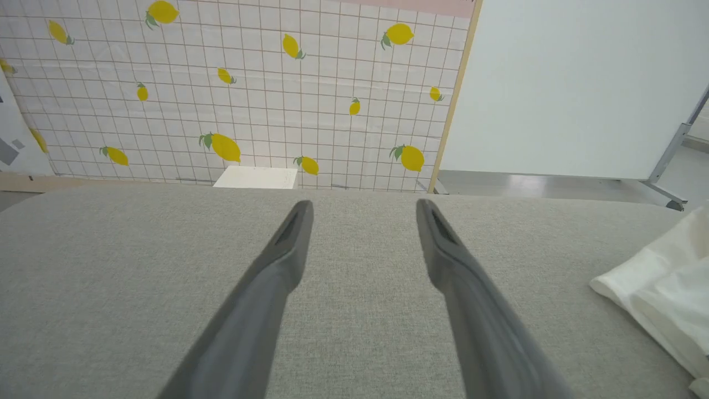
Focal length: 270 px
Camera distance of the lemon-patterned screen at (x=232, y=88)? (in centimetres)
About 76.4 cm from the camera.
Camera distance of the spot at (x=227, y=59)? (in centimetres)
About 72.3 cm from the camera.
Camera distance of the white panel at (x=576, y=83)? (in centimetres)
About 99.3 cm from the camera.
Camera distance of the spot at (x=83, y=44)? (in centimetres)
About 67.5 cm from the camera.
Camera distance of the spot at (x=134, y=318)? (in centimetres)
About 19.7 cm from the camera.
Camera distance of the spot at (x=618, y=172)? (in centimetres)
About 121.7 cm from the camera.
